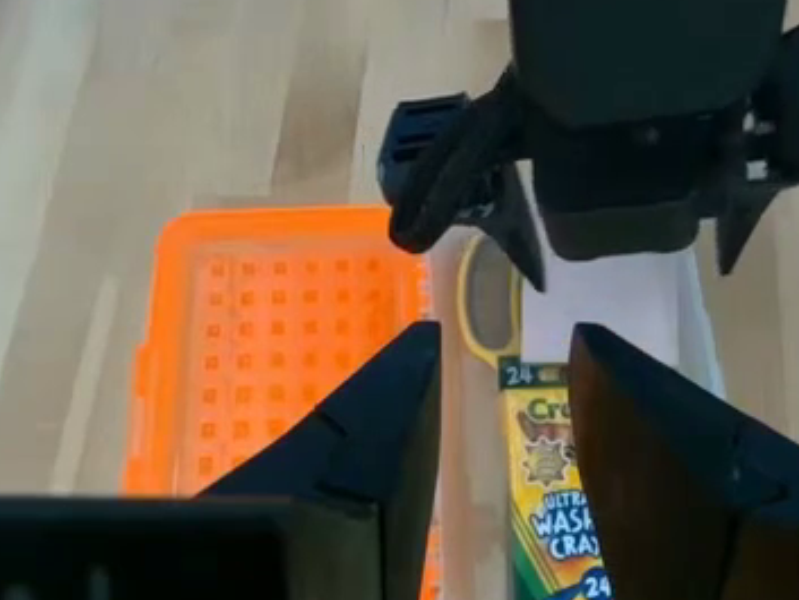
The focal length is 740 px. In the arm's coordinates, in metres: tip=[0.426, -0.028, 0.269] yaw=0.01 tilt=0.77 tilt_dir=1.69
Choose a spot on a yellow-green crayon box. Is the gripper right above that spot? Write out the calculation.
Yellow-green crayon box: pixel (557, 569)
Going straight down, the gripper lands at: (526, 492)
Error right in the picture ≈ 0.012 m
Error up in the picture ≈ -0.031 m
Picture right, in the arm's axes = (cos(yaw), sin(yaw)) = (cos(0.01), sin(0.01)) = (1.000, 0.010)
Picture up, in the arm's axes = (-sin(yaw), cos(yaw)) = (-0.010, 1.000)
Move = error right × picture right + error up × picture up = 0.012 × (1.000, 0.010) + (-0.031) × (-0.010, 1.000) = (0.012, -0.031) m
Target = tip + move = (0.426, -0.028) + (0.012, -0.031) = (0.438, -0.059) m
Distance to move = √(0.012² + (-0.031)²) = 0.033 m
Lined up (within 0.02 m)? 0.033 ≥ 0.02, so no
